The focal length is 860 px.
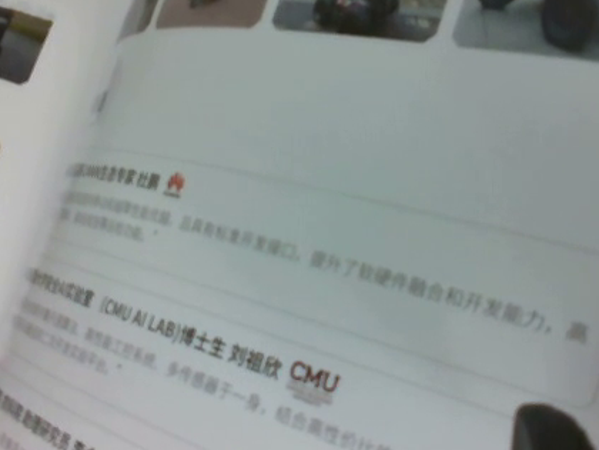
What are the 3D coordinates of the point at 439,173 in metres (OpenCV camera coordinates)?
(0.026, -0.009, 0.158)

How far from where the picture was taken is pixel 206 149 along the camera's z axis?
7.53 inches

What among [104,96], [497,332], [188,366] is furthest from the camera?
[104,96]

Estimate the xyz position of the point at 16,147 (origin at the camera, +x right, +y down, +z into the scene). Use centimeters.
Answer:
(-8.4, -2.3, 25.9)

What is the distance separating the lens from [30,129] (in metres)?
0.259

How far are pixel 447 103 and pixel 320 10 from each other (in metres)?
0.039

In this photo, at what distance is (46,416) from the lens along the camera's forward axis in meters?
0.199

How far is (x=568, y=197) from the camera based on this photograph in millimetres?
145

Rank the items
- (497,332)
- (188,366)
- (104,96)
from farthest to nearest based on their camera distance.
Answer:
1. (104,96)
2. (188,366)
3. (497,332)

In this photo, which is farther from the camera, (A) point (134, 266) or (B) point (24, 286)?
(B) point (24, 286)

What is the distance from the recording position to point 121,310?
19.2cm

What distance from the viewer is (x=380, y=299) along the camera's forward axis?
157mm

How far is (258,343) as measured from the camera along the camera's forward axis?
168 mm

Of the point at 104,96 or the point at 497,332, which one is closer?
the point at 497,332

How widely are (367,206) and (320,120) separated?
23 mm

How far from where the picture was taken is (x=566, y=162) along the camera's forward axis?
147 mm

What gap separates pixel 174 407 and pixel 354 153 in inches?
2.47

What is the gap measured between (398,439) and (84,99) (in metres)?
0.152

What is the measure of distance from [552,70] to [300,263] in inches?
2.31

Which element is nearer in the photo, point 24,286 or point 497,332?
point 497,332

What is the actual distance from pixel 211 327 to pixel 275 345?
0.016 metres

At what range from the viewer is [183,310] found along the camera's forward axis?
0.181 meters

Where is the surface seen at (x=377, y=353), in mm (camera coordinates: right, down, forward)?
(14, 23, 155)
